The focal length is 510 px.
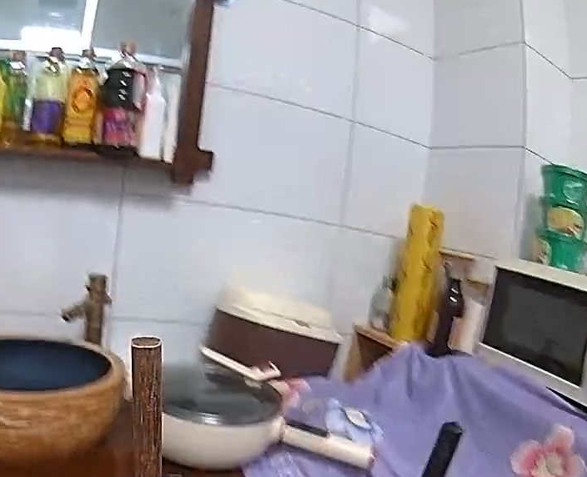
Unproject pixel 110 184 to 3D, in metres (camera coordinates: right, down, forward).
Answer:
(-0.413, -0.134, 1.130)

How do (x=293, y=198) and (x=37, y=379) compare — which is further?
(x=293, y=198)

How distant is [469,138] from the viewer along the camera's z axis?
1.42 meters

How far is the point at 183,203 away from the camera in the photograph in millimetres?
1216

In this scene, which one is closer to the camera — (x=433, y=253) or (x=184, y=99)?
(x=184, y=99)

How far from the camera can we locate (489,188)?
1.34m

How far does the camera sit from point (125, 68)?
1.02 m

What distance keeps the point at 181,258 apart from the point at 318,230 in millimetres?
388

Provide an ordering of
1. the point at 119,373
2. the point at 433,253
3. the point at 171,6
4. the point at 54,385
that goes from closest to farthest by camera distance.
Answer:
the point at 119,373 < the point at 54,385 < the point at 171,6 < the point at 433,253

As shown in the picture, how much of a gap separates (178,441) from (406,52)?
129.9cm

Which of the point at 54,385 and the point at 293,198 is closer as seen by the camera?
the point at 54,385

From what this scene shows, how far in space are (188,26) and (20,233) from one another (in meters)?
0.66

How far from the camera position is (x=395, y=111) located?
1498 millimetres

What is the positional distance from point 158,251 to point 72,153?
324 millimetres

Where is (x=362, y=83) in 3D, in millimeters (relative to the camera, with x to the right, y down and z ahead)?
(216, -449, 1436)

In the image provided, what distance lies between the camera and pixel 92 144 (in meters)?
1.02

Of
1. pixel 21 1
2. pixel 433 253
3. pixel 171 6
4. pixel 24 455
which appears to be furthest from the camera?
pixel 433 253

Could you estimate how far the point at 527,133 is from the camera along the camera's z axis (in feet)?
4.06

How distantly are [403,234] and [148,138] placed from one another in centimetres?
81.4

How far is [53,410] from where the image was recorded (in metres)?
0.69

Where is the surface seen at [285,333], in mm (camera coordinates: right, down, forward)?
(-16, 203, 1085)

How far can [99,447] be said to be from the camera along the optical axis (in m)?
0.82

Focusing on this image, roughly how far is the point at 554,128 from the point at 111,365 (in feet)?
4.25
